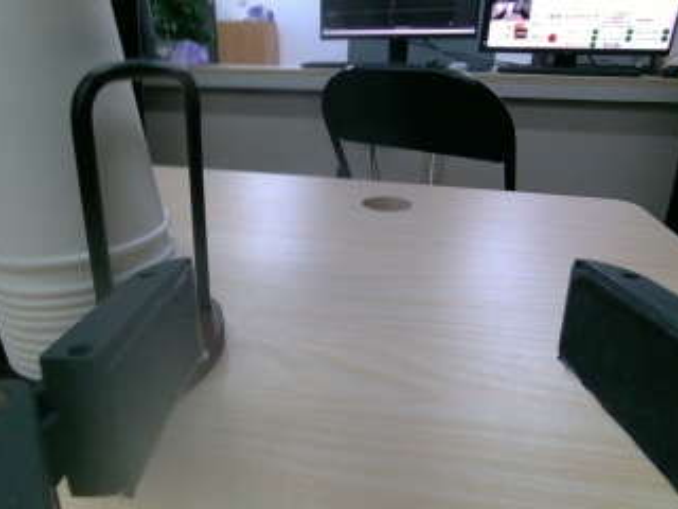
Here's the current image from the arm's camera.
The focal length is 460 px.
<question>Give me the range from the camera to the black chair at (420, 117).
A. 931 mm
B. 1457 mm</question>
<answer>A</answer>
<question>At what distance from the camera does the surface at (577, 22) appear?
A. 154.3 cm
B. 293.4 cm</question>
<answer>A</answer>
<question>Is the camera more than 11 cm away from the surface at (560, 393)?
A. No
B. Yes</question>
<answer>B</answer>
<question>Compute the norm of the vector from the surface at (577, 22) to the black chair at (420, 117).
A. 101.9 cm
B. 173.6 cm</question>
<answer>A</answer>
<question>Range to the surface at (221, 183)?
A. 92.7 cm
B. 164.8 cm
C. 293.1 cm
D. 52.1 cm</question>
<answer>D</answer>
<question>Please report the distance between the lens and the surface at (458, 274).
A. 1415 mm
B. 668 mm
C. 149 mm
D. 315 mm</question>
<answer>D</answer>
